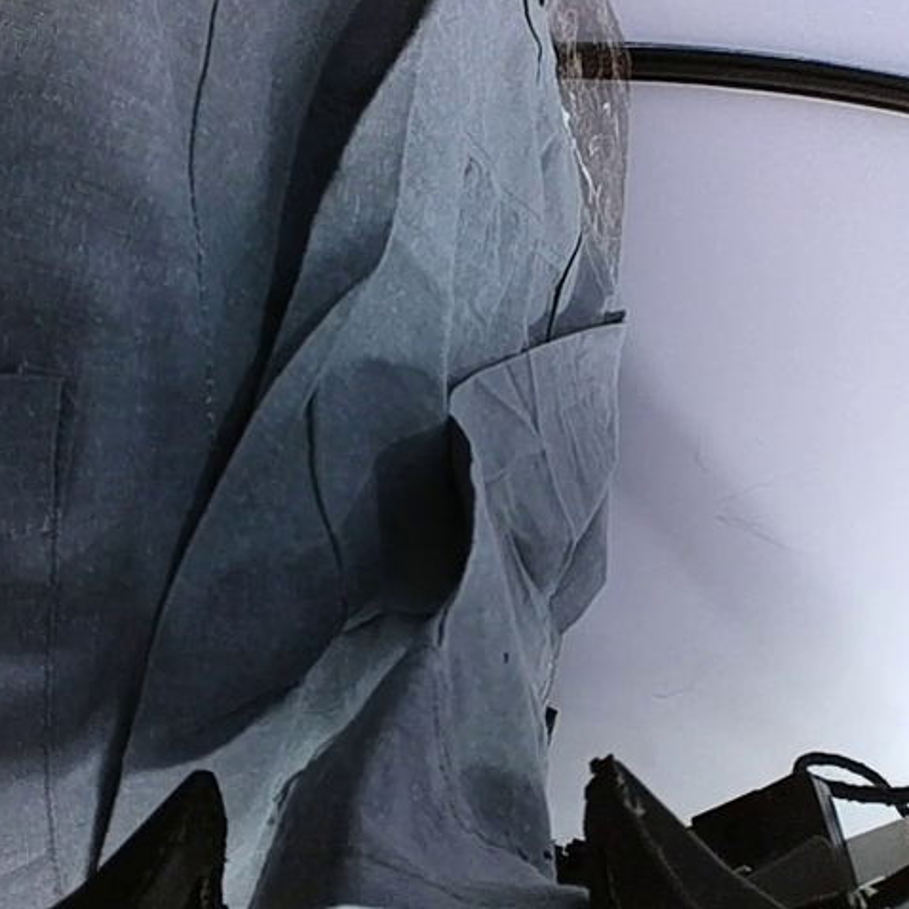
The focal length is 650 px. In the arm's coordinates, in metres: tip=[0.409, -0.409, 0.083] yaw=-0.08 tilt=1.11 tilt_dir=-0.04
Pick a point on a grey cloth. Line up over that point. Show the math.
Grey cloth: pixel (232, 428)
Going straight down, the gripper lands at: (384, 792)
Error right in the image ≈ 0.026 m (as if seen from straight overhead; perspective puts the point's pixel left of the landing spot)
Error up in the image ≈ 0.046 m
Image right, in the arm's axes = (cos(yaw), sin(yaw)) = (cos(-0.08), sin(-0.08)) = (0.997, -0.080)
Image up, in the arm's axes = (-sin(yaw), cos(yaw)) = (0.080, 0.997)
Move = error right × image right + error up × image up = 0.026 × (0.997, -0.080) + 0.046 × (0.080, 0.997) = (0.030, 0.044) m
Goal = tip + move = (0.409, -0.409) + (0.030, 0.044) = (0.439, -0.365) m
Distance to move = √(0.030² + 0.044²) = 0.053 m
Lined up before moving (within 0.02 m)? 0.053 ≥ 0.02, so no
